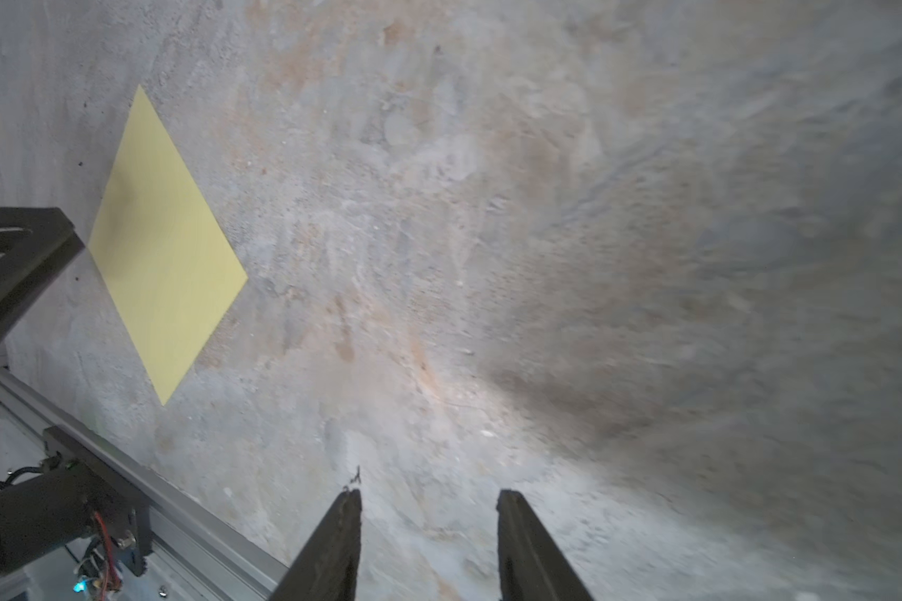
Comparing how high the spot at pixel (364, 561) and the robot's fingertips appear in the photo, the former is lower.
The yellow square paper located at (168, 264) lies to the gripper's left.
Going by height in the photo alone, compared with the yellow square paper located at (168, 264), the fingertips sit lower.
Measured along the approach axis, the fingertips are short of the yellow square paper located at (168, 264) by 6.2 in.
